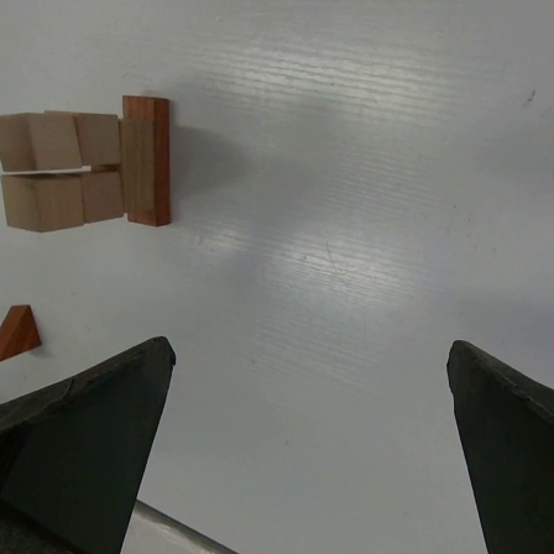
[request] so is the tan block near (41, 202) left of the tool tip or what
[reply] Yes
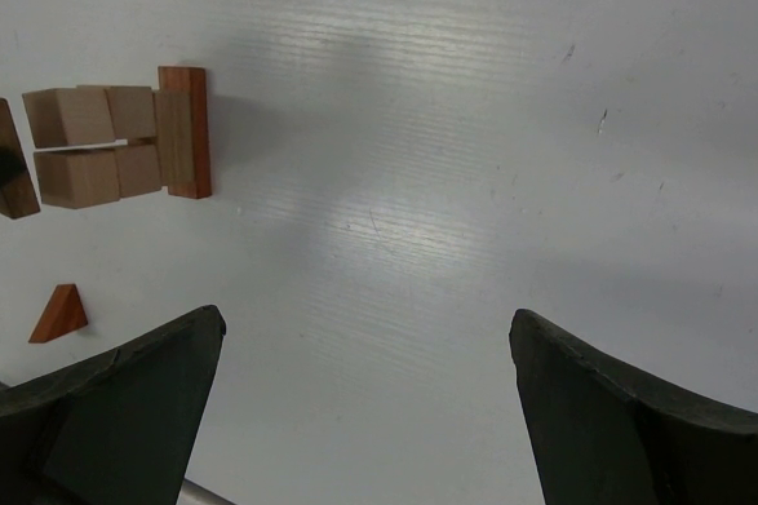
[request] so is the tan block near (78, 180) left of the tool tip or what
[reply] Yes
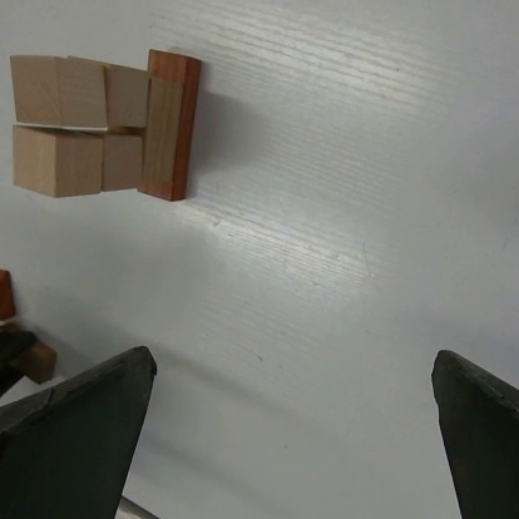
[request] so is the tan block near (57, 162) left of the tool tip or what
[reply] Yes
